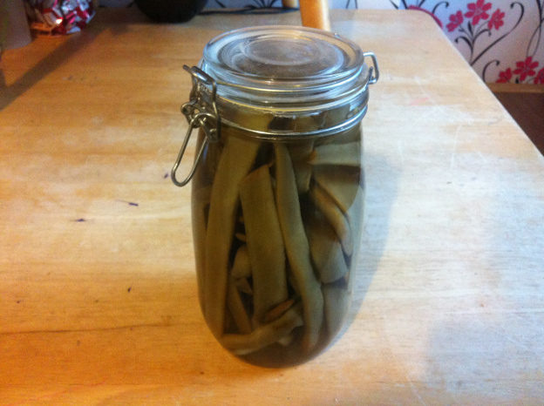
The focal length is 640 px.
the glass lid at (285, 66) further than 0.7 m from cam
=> No
